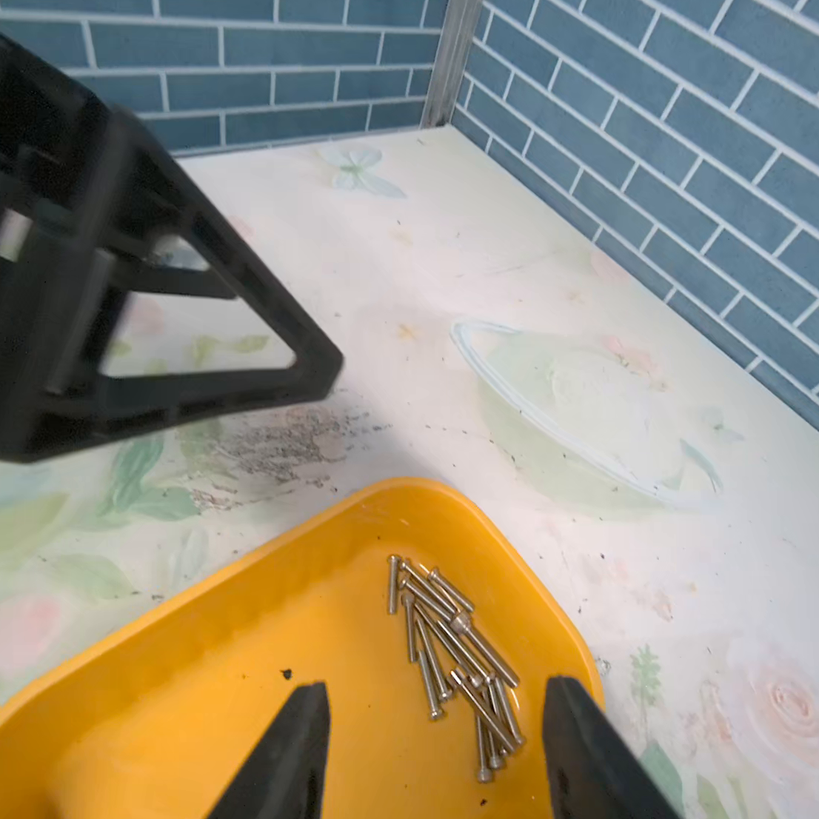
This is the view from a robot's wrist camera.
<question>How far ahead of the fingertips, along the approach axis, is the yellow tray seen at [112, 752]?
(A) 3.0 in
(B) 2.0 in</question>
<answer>A</answer>
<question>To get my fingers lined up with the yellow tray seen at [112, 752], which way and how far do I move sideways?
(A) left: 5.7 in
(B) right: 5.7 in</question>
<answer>A</answer>
